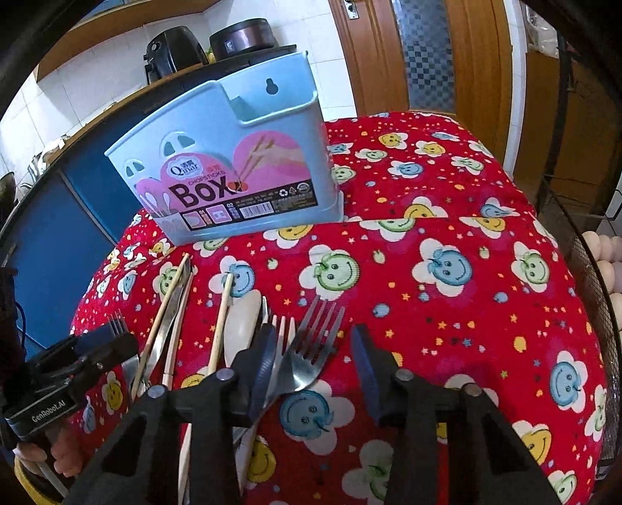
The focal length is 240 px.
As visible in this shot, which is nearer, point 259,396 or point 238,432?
point 259,396

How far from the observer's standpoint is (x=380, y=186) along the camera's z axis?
217 millimetres

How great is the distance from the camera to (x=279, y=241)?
6.93 inches

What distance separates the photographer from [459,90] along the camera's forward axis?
751 millimetres

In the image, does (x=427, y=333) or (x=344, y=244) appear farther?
(x=344, y=244)

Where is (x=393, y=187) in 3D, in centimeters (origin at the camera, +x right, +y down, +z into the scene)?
(7.8, -7.9, 21.1)

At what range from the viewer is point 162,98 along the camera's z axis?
0.472 metres

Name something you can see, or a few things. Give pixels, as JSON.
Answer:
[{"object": "white fork", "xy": [282, 334]}]

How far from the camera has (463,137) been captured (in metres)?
0.236

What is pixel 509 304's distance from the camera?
10.4 centimetres

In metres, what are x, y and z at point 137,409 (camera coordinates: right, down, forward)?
(-0.059, 0.047, 0.053)

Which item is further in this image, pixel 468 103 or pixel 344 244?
pixel 468 103

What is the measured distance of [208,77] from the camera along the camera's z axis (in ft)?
1.905

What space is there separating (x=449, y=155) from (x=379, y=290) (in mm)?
208

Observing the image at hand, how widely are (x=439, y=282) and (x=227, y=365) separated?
13.8cm

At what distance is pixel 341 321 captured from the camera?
133 millimetres

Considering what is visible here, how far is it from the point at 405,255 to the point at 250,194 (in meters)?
0.118

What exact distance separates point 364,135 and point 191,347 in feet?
1.056
